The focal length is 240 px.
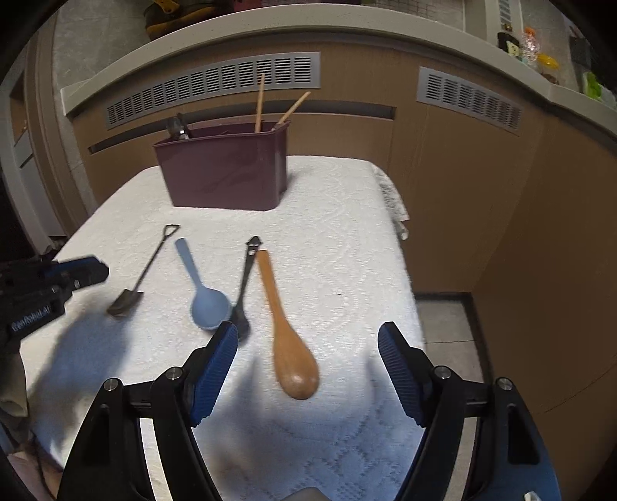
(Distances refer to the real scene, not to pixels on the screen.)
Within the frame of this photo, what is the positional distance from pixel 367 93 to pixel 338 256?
0.351 metres

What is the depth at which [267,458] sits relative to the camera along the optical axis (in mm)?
108

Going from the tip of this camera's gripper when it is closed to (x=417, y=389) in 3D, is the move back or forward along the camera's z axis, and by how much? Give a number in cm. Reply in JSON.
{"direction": "back", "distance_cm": 6.3}

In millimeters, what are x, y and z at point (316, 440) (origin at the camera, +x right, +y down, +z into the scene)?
(6, 112, 117)

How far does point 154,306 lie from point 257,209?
17.8 cm

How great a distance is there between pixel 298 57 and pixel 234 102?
0.161m

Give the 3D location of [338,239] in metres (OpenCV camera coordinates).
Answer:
(0.035, -0.024, 0.258)

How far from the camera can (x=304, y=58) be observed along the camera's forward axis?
1.063 feet

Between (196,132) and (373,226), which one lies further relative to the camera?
(196,132)

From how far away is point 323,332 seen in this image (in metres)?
0.177

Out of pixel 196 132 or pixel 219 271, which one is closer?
pixel 219 271

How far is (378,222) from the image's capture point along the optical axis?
0.931 feet

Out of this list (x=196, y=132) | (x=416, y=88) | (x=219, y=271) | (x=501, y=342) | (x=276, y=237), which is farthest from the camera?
(x=501, y=342)

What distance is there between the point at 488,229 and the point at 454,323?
38.5 centimetres

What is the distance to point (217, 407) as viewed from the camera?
13.1 centimetres

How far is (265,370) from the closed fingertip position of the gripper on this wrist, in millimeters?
56

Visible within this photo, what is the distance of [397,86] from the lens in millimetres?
340

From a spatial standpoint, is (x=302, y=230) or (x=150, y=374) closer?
(x=150, y=374)

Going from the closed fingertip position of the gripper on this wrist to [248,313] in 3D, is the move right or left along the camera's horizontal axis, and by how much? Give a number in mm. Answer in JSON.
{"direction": "left", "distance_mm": 49}

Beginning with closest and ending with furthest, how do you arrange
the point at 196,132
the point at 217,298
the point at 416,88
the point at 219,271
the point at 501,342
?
the point at 217,298 → the point at 219,271 → the point at 196,132 → the point at 416,88 → the point at 501,342

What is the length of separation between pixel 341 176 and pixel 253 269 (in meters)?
0.244

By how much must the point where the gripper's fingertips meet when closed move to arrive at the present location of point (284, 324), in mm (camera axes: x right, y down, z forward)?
(-18, 11, 45)

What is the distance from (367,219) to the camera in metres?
0.287

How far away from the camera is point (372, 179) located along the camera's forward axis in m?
0.377

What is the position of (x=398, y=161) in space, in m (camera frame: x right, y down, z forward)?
(0.196, -0.215, 0.450)

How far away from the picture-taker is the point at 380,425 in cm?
12.2

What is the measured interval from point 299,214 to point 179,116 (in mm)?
257
